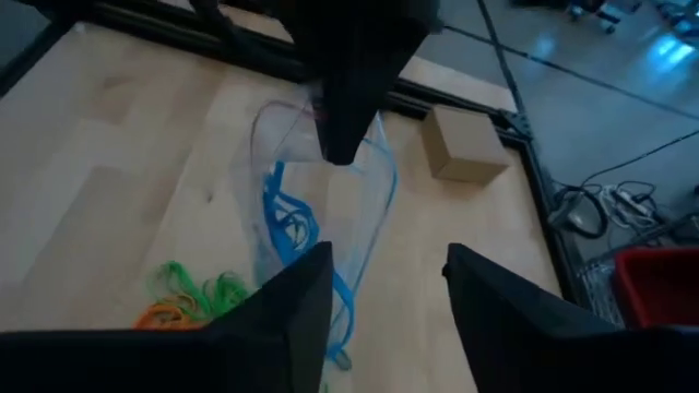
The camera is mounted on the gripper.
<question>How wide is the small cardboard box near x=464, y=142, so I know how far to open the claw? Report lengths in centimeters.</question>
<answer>12.9</answer>
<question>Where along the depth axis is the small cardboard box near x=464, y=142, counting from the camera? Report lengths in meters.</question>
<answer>0.530</answer>
